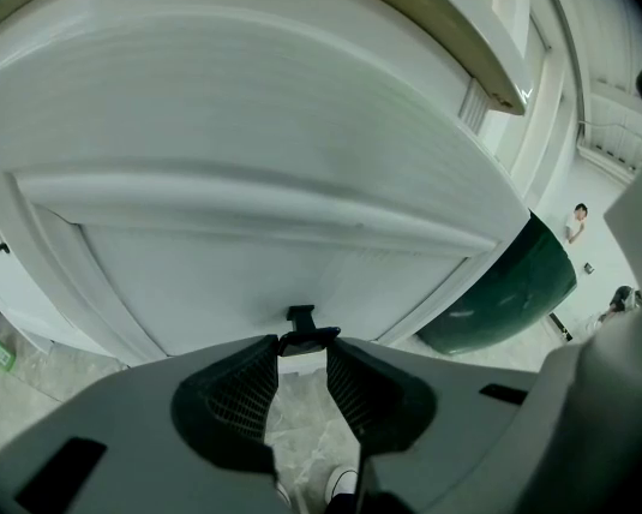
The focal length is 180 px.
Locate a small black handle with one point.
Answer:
[301, 327]

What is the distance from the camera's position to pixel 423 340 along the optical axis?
78.0 centimetres

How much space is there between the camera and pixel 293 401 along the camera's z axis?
0.434 metres

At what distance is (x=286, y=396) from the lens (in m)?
0.437

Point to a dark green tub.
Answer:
[509,293]

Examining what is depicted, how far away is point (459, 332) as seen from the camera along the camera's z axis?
64.6 centimetres

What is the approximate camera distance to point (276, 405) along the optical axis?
0.413 m

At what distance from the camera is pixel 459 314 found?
2.054 ft

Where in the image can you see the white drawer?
[276, 185]

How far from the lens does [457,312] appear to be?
629mm

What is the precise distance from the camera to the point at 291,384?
466mm
